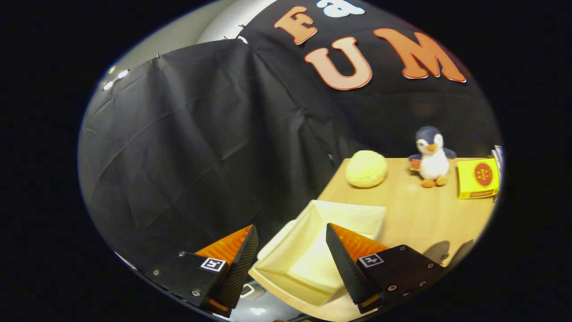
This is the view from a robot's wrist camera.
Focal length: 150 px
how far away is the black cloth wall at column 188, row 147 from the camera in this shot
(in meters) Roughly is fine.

0.56 m

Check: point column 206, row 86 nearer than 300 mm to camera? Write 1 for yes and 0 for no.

0

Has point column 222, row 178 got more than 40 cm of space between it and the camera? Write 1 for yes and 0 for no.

1

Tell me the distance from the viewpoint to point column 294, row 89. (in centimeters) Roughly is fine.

83 cm

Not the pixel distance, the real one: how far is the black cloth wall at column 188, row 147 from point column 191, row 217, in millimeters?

384 mm

